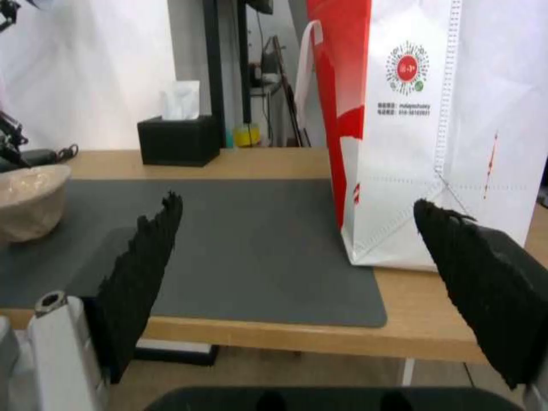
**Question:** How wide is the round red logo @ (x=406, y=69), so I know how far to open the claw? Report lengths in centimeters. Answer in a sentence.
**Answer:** The breadth of the round red logo @ (x=406, y=69) is about 2.3 cm.

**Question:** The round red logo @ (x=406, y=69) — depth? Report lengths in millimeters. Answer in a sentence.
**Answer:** The distance from the camera to the round red logo @ (x=406, y=69) is 322 mm.

